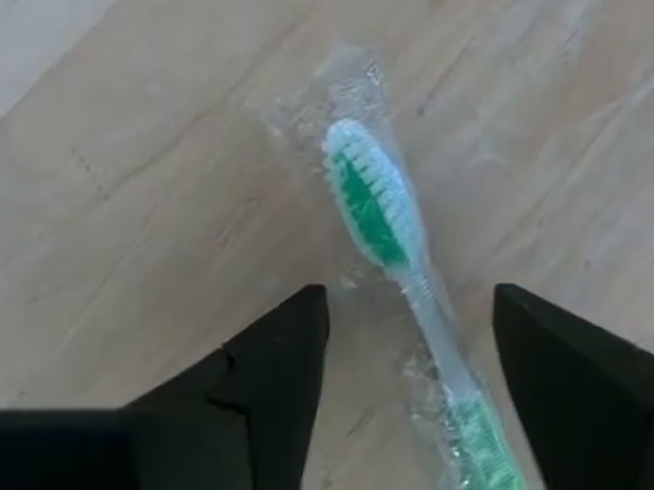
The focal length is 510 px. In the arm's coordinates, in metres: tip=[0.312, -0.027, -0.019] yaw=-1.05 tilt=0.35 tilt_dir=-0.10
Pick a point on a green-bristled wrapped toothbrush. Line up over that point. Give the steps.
Green-bristled wrapped toothbrush: at (378, 215)
Where the gripper would land: (405, 300)
Gap right in the picture ≈ -0.012 m
Gap up in the picture ≈ 0.019 m
Picture right, in the arm's axes = (cos(yaw), sin(yaw)) = (cos(-1.05), sin(-1.05)) = (0.498, -0.867)
Picture up, in the arm's axes = (-sin(yaw), cos(yaw)) = (0.867, 0.498)
Move = gap right · picture right + gap up · picture up = -0.012 · (0.498, -0.867) + 0.019 · (0.867, 0.498) = (0.010, 0.020) m
New position = tip + move = (0.312, -0.027) + (0.010, 0.020) = (0.322, -0.007) m
Distance to move = √(0.010² + 0.020²) = 0.022 m
Lined up already (within 0.02 m)? 0.022 ≥ 0.02, so no
